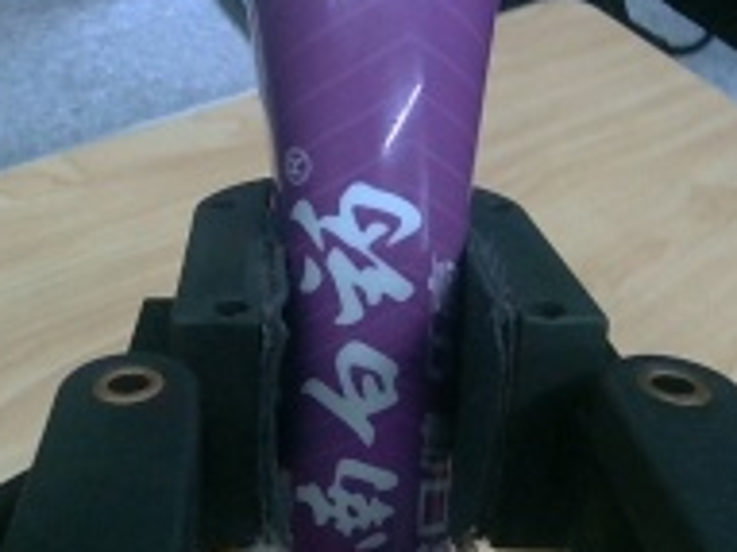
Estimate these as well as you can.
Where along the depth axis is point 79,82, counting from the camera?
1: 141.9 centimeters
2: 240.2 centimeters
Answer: 1
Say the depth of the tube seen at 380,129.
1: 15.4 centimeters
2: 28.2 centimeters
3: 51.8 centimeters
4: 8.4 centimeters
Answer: 4
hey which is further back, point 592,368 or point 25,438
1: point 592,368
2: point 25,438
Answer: 2
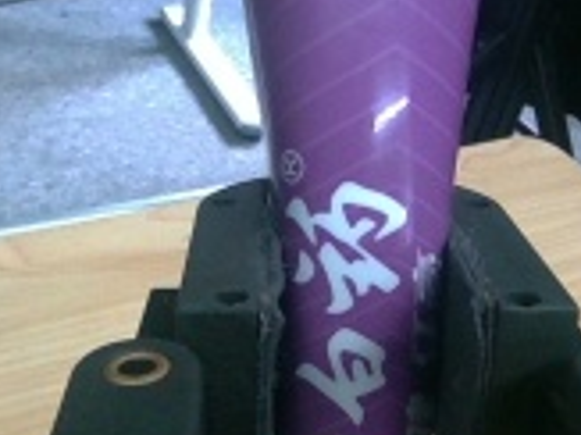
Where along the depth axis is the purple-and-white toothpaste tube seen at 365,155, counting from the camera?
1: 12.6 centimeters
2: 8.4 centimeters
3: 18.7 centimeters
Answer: 2
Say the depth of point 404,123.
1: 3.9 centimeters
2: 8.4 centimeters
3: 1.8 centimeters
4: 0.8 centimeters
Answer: 2
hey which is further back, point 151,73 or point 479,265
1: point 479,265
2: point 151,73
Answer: 2
